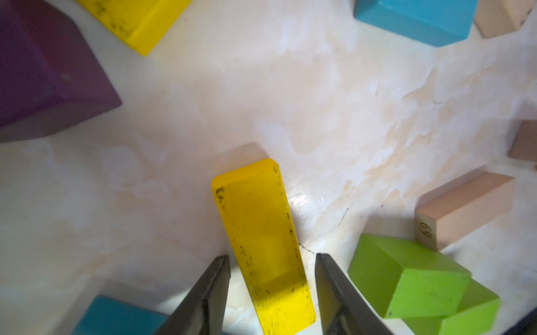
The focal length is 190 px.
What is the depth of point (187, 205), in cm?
8.7
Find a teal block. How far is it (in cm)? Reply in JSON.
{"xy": [435, 22], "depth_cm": 8.7}
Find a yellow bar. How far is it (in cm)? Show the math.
Position in the image: (249, 191)
Edge pixels: (237, 261), (297, 240)
Size in the image = sqrt((297 - 237)^2 + (261 - 240)^2) = 64 px
Real size: about 2.8 cm
Distance from the camera = focal length * real size / size in the image = 190 * 2.8 / 64 = 8.3 cm
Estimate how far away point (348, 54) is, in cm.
9.4
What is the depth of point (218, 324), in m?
0.081
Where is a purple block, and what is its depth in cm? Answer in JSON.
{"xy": [56, 88], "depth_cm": 4.4}
